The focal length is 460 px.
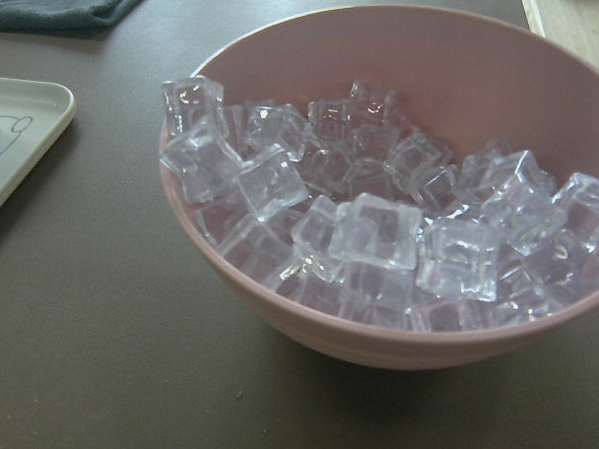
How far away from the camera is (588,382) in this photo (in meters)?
0.215

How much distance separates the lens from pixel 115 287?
0.841 feet

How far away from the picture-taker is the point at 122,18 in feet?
1.479

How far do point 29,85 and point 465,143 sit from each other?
0.330 meters

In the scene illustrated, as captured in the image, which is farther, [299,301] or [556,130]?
[556,130]

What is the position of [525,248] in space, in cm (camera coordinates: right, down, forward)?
(8.1, 0.9, 16.4)

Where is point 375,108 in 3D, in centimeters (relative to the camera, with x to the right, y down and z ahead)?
(4.3, -6.5, 25.7)

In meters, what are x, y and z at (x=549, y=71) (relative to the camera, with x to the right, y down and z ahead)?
(0.123, -0.075, 0.224)

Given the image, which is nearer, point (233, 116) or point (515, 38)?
point (233, 116)

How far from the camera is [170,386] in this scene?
0.723ft

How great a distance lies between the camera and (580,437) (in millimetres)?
200

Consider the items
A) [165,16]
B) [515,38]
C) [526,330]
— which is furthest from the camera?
[165,16]

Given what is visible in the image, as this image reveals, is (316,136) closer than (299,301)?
No

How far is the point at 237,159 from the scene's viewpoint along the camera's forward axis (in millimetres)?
183

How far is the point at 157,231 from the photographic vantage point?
28.0 centimetres

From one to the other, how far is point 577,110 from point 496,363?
0.415ft

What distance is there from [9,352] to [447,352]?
0.713ft

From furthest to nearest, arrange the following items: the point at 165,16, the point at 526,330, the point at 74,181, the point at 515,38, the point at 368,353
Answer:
1. the point at 165,16
2. the point at 74,181
3. the point at 515,38
4. the point at 368,353
5. the point at 526,330

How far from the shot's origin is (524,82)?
0.772ft

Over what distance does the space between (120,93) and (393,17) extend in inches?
9.06

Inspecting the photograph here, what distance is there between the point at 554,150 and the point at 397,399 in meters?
0.144

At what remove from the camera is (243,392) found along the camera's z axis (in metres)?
0.217

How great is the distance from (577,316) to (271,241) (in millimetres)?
98
